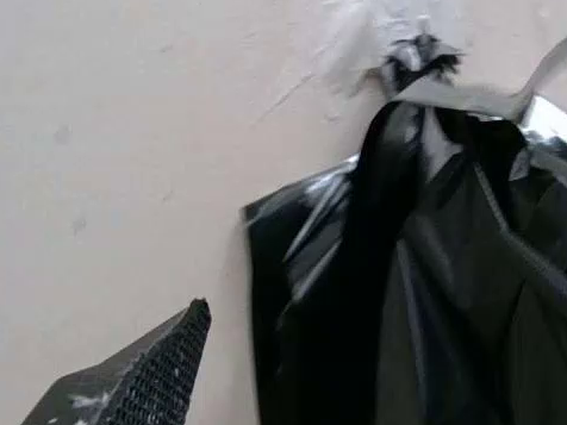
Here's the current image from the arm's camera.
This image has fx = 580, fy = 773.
What's the z-distance of point 316,133 from the camera? Use a full sentence.
Answer:
The range from the camera to point 316,133 is 43.4 cm.
Camera-to-point 104,88 range? Use a full sentence.
Answer:
The photo places point 104,88 at a depth of 39.7 cm.
Depth comparison between point 30,338 and point 366,41: which is farther? Use a full sentence.
Answer:
Between point 30,338 and point 366,41, the object deeper in the scene is point 366,41.
Between point 217,44 and point 30,338, what's the distance? Use a full sentence.
Answer:
Point 30,338 lies at a distance from point 217,44 of about 18.1 cm.
How distant is point 316,133 from point 366,41? Use a full sentence.
Answer:
The vector from point 366,41 to point 316,133 has a length of 6.7 cm.
